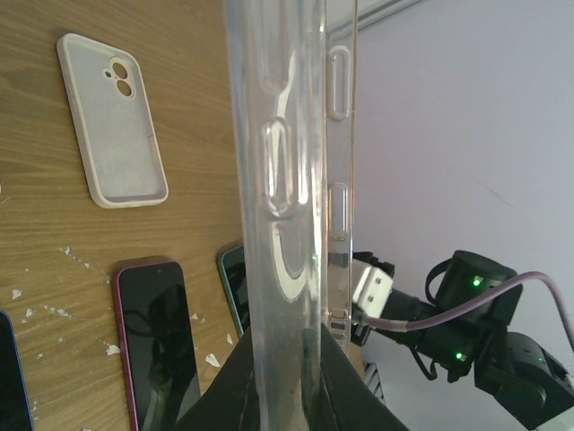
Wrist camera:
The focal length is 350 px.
The white case seen at (112,120) is at a depth of 32 centimetres.
The length of the white case seen at (112,120) is about 15 centimetres.
